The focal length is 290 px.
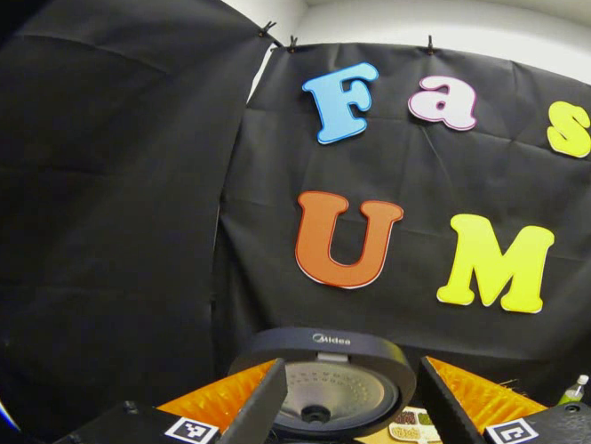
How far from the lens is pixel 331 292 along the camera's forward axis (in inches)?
31.08

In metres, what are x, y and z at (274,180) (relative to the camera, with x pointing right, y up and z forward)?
(-0.071, 0.148, 0.883)

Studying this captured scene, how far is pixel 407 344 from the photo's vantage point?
691 millimetres

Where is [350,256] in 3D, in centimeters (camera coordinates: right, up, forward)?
(15.6, -11.2, 78.8)

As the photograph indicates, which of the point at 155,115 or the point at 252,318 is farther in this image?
the point at 252,318

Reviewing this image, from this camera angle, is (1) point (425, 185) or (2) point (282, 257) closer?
(1) point (425, 185)

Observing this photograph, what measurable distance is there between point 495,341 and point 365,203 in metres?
0.61

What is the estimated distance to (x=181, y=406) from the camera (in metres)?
0.09

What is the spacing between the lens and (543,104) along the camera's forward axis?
1.919ft

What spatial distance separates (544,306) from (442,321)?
327mm

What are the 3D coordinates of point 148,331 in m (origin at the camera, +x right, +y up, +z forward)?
(-0.481, -0.359, 0.733)

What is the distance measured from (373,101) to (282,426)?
96.6 cm

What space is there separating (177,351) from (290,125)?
36.53 inches

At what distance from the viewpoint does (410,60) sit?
787 mm

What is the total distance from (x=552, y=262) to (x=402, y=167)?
1.849ft

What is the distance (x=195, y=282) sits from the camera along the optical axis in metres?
0.85

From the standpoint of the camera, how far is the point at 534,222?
0.60 metres

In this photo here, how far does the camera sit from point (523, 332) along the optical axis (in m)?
0.55

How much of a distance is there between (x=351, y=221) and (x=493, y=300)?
1.623 ft

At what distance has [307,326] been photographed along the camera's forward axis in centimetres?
79.7

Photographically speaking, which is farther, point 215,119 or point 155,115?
point 215,119
